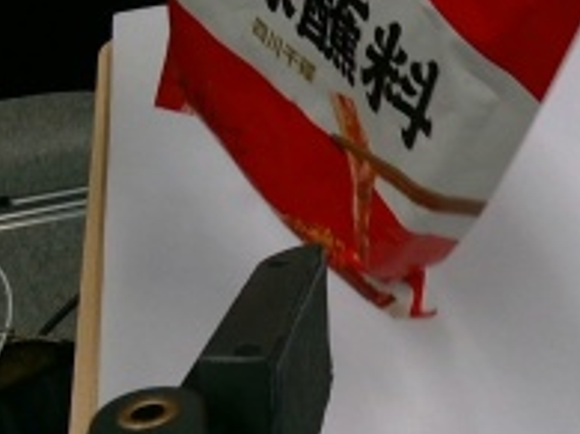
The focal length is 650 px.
Operator: How much more remote from the camera is the surface at x=156, y=31 than the surface at x=179, y=212?
(A) 6.5 cm (B) 24.6 cm (C) 12.6 cm
Robot: (C)
Operator: How much more remote from the camera is the surface at x=132, y=182 than the surface at x=510, y=396?
(A) 12.2 cm (B) 17.9 cm
Robot: (A)
Operator: How much more remote from the camera is the surface at x=542, y=224 than the surface at x=376, y=367?
(A) 7.4 cm (B) 1.7 cm (C) 3.6 cm (D) 0.8 cm
Robot: (C)
Operator: How far does the camera sit from the surface at x=221, y=408?
(A) 7.4 cm (B) 3.8 cm
Robot: (A)
